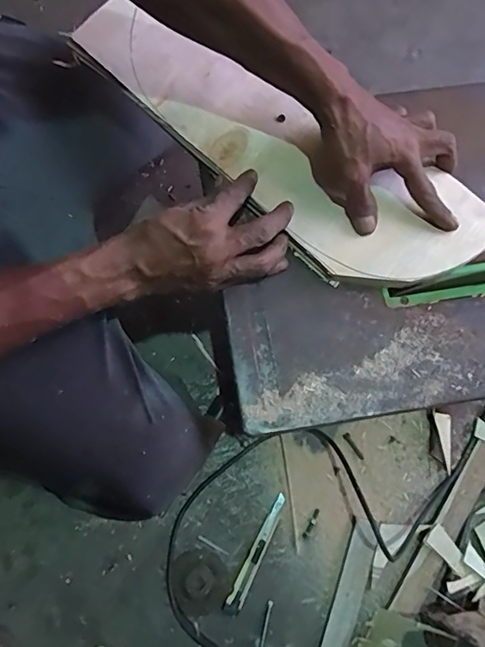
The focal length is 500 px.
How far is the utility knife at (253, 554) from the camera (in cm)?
64.4
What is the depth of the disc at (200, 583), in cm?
63.8
